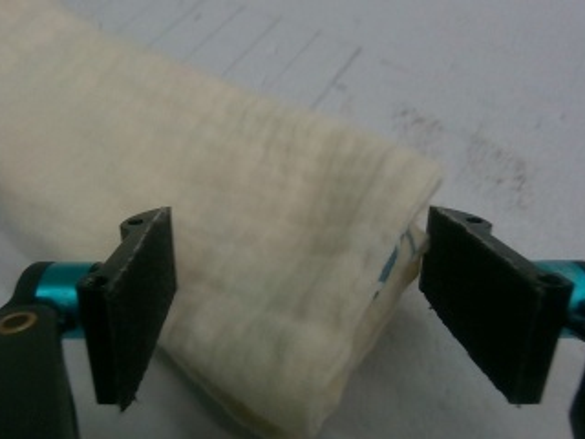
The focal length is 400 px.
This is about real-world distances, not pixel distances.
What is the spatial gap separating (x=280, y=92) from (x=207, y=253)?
0.08 m

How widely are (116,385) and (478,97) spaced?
148 millimetres

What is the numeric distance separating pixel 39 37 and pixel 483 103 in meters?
0.17

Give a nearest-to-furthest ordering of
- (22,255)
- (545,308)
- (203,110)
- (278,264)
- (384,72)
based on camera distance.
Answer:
(545,308)
(278,264)
(22,255)
(203,110)
(384,72)

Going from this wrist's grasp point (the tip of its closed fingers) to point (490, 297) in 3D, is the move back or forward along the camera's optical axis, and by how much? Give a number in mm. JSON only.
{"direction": "back", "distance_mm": 40}

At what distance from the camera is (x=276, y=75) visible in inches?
6.07

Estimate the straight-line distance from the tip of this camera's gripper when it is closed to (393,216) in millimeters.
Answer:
34

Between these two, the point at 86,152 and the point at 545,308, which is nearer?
the point at 545,308

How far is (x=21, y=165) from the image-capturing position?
0.13m

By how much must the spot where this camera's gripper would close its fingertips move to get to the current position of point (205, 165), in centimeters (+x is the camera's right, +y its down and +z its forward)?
(-2.4, -2.2, 0.2)

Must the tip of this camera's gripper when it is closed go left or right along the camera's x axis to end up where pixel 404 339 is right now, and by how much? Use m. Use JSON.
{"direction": "right", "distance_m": 0.030}

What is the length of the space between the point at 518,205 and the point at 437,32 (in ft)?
0.28

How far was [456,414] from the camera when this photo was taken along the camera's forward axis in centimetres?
9.8

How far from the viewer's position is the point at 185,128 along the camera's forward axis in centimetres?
13.2

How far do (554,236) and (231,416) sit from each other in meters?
0.10

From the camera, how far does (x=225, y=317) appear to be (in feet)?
0.28

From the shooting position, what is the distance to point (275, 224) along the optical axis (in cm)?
9.7

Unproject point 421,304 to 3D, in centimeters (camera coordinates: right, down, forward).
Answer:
(3.5, 2.3, 11.1)

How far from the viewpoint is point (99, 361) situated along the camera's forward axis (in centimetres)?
6.1

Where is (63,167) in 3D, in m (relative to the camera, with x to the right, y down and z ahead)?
(-0.077, -0.018, 0.127)

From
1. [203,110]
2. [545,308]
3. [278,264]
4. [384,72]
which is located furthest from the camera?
[384,72]

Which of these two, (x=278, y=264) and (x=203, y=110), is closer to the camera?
(x=278, y=264)

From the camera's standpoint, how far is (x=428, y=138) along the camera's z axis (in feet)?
0.46

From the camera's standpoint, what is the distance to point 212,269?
0.09 metres

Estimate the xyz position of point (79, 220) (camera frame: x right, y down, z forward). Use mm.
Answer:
(-59, 0, 106)
